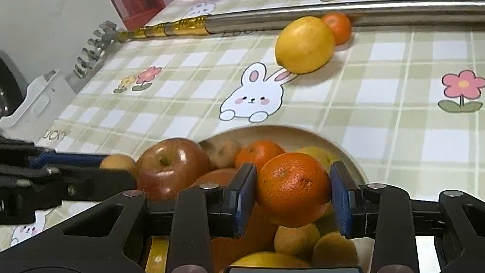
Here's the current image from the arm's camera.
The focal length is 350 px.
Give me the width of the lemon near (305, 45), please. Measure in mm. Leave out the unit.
63

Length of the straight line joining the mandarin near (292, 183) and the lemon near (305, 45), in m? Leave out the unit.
0.234

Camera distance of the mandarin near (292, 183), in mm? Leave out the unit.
126

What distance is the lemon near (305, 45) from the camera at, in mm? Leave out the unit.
346

